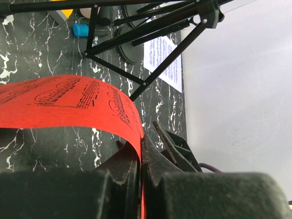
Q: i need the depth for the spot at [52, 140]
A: 14.1 in
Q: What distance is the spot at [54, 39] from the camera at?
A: 15.2 in
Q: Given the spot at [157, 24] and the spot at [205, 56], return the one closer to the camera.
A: The spot at [157, 24]
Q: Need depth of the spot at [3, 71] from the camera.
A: 12.0 in
